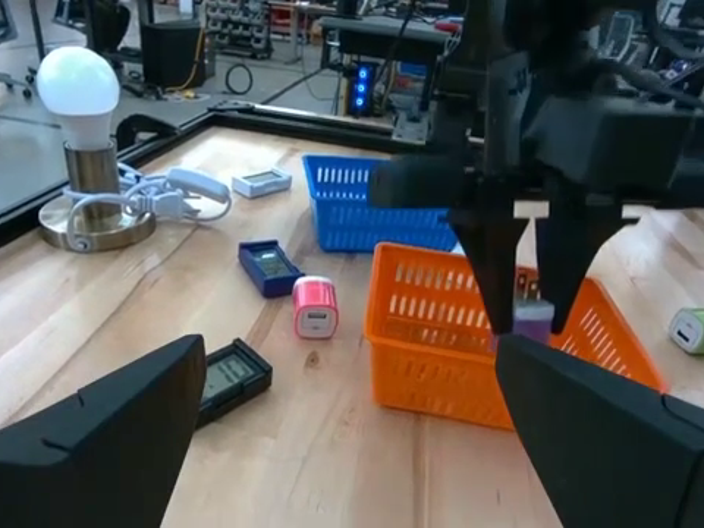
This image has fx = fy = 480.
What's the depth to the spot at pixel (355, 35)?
~1050 mm.

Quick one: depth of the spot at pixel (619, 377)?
~85 mm.

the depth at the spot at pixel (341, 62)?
~1145 mm.

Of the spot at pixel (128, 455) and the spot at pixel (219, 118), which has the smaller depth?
The spot at pixel (128, 455).

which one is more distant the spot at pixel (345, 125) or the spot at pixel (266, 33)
The spot at pixel (266, 33).

